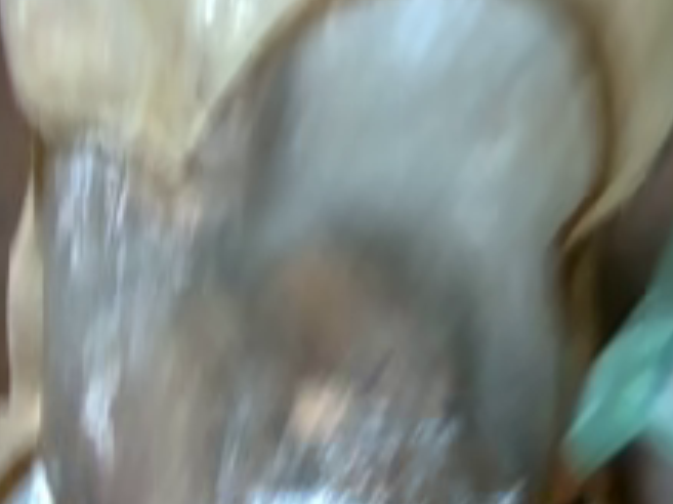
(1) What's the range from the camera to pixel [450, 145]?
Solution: 16.6 cm
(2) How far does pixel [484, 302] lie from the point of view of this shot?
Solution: 16.3 cm
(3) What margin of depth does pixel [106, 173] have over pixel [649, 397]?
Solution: 4.3 cm
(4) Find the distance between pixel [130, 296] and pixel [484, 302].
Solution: 6.8 cm
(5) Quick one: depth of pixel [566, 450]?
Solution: 15.9 cm
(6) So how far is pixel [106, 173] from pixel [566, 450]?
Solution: 9.8 cm
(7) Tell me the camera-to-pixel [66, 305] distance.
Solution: 19.8 cm
